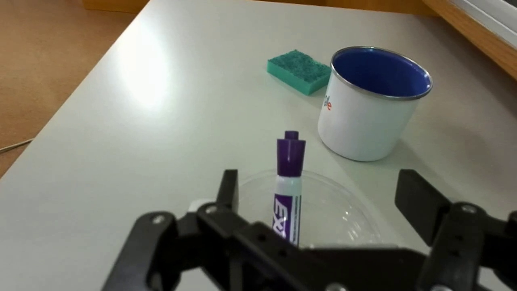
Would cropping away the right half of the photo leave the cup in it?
no
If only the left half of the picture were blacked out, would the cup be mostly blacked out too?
no
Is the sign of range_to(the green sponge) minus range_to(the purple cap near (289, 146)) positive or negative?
positive
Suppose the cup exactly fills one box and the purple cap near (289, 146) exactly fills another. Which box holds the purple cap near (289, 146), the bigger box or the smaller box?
the smaller box
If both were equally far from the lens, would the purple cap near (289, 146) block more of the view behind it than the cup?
no
